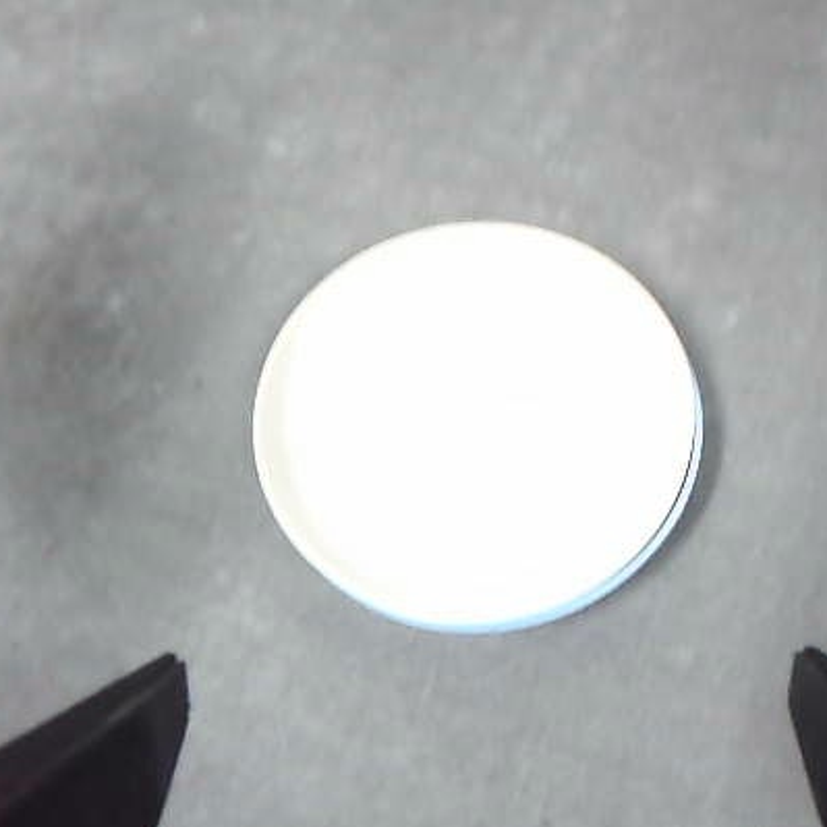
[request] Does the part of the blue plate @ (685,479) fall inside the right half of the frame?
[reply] yes
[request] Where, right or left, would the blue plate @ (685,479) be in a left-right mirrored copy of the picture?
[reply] left
